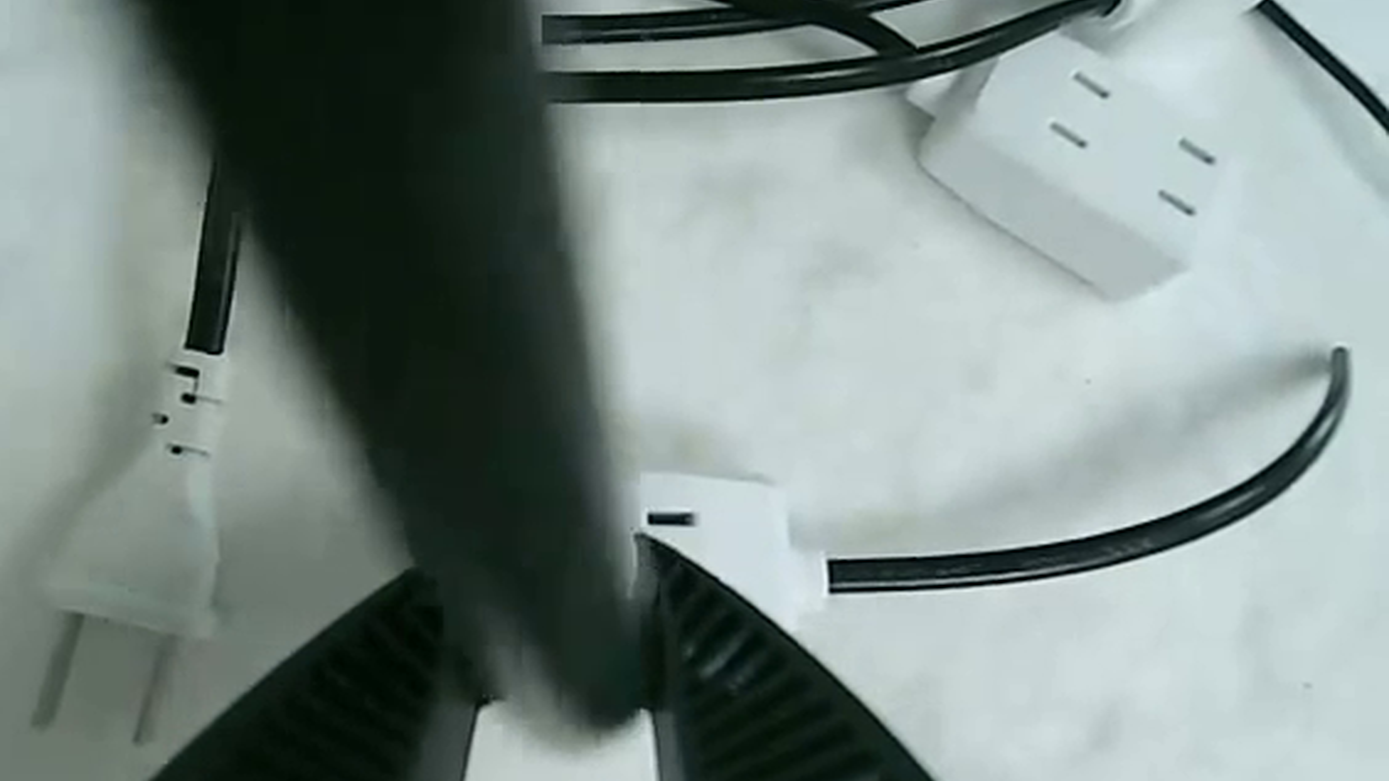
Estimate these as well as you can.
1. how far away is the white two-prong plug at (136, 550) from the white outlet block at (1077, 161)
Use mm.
163 millimeters
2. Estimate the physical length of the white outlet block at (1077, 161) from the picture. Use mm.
49 millimeters
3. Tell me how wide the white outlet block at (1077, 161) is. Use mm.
34 millimeters
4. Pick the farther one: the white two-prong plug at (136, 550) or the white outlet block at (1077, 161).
The white outlet block
